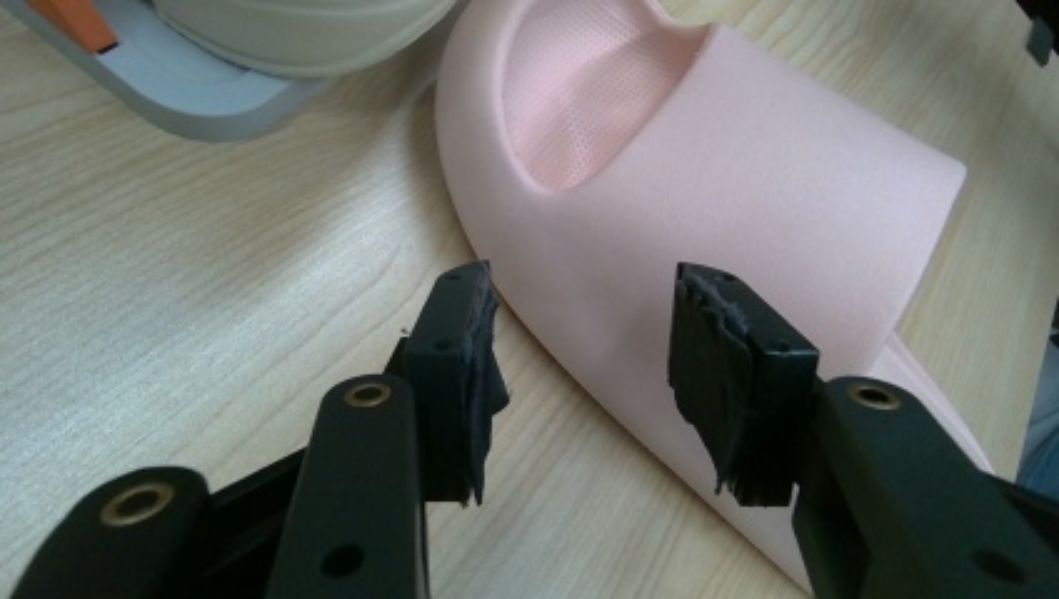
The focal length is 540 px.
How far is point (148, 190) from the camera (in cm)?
13.2
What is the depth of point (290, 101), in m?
0.147
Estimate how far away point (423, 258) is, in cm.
15.6
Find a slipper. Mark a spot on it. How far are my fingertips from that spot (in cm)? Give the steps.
Where the fingertips would meet: at (578, 330), depth ≈ 11.2 cm
Slipper: at (648, 150), depth ≈ 13.1 cm
Ahead = object depth - fingertip depth = 13.1 - 11.2 = 1.9 cm
Right of the fingertips ≈ 1.9 cm
Down from the fingertips ≈ -4.2 cm
Straight-line distance = sqrt(ahead^2 + right^2 + down^2) = sqrt(1.9^2 + 1.9^2 + (-4.2)^2) = 5.0 cm
